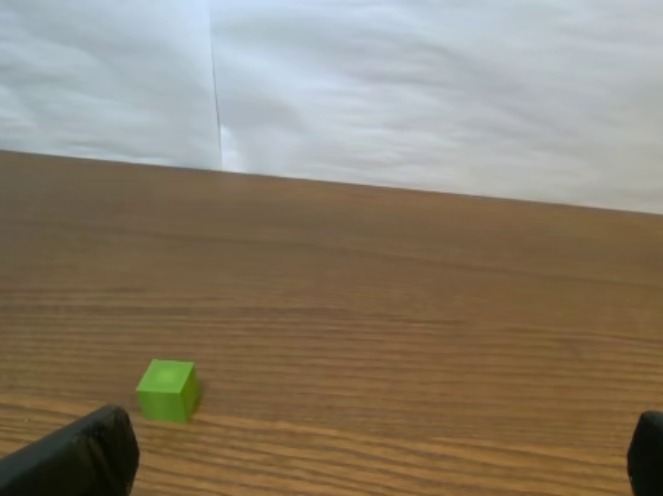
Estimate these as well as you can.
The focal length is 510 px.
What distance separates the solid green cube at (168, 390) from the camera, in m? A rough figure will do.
0.30 m

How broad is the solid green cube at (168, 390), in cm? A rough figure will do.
3 cm

